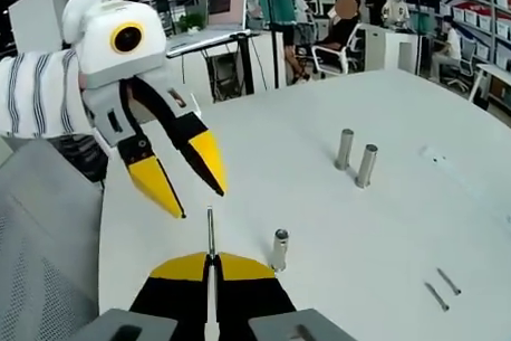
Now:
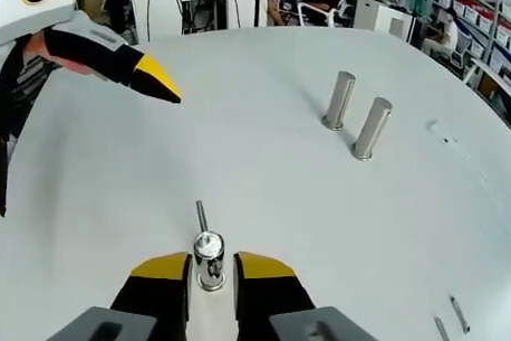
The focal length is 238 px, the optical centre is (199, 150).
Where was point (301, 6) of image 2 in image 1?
[315, 49]
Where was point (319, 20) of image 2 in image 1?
[333, 60]
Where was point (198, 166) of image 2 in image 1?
[254, 203]
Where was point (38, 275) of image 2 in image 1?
hidden
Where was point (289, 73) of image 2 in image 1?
[309, 129]
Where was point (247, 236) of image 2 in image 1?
[289, 240]
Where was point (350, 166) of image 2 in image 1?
[354, 192]
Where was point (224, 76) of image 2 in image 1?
[262, 138]
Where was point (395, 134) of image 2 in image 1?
[389, 165]
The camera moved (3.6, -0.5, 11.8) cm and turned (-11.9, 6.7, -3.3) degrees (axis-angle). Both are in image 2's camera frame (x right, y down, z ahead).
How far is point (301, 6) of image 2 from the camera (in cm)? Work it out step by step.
Same point in image 1: (315, 49)
Lens distortion: too large to triangulate
Depth ≈ 173.9 cm
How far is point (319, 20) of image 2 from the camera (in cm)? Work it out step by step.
Same point in image 1: (333, 60)
Lens distortion: too large to triangulate
Depth ≈ 175.1 cm
